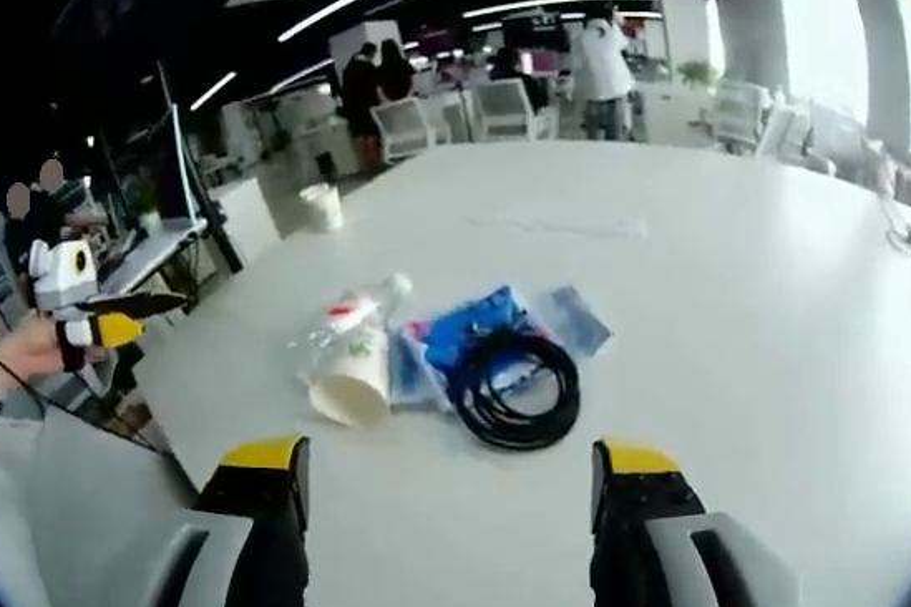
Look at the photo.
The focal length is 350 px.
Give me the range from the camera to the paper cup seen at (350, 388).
28.7 cm.
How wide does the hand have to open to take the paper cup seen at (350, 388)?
6.3 cm.
